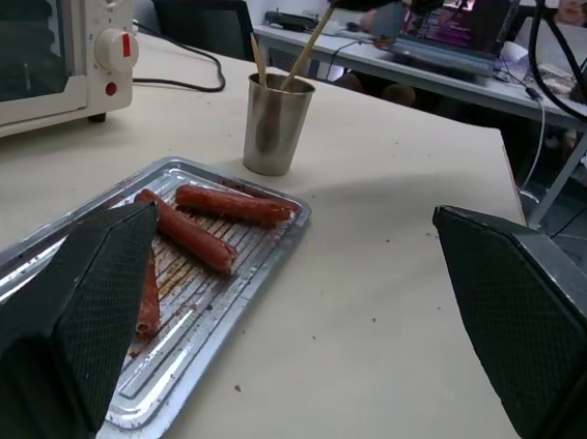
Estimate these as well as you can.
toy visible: No.
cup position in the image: (277, 122)
